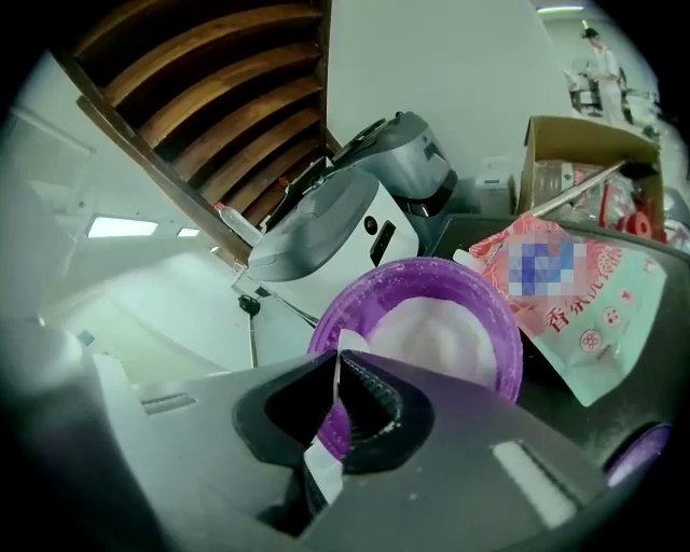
Quick one: depth of pixel column 220, row 359, in metres? A rough figure will do.
1.7 m.
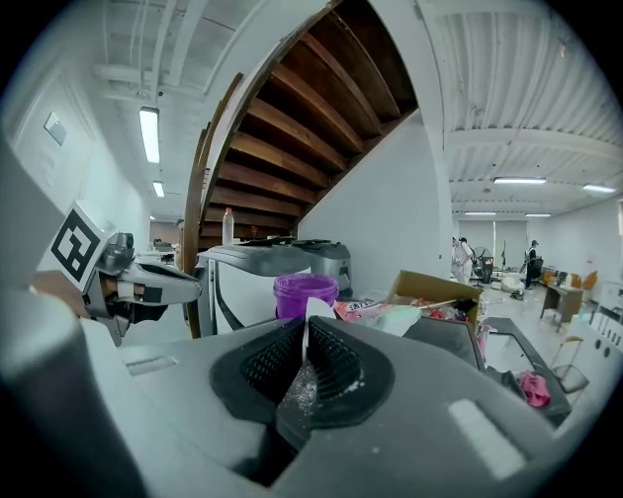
Quick one: depth of pixel column 431, row 267, in metres? A rough figure will do.
1.1 m.
